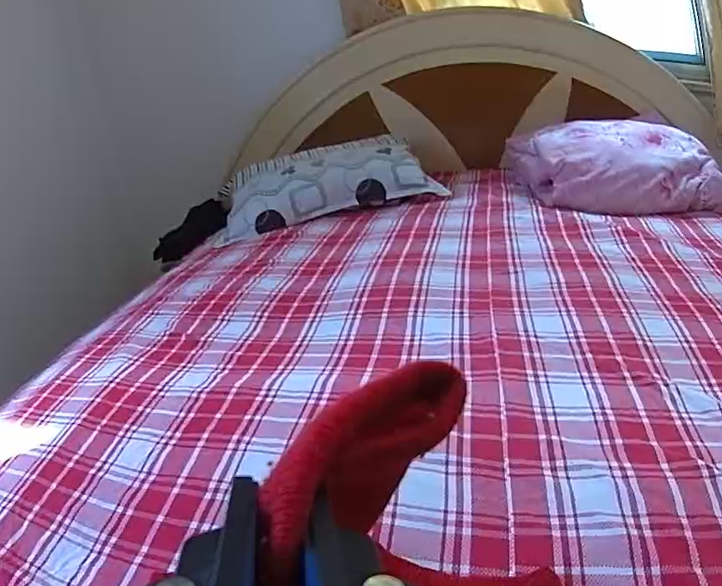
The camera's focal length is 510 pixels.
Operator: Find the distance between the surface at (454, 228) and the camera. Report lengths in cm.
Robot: 111.7 cm.
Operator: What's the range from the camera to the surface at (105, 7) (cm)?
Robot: 167.9 cm.
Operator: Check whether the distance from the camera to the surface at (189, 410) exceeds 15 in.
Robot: Yes.
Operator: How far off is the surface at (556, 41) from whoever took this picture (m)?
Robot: 1.390 m.
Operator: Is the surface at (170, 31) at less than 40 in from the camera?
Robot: No.
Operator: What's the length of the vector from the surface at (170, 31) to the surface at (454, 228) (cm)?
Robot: 139.0 cm.
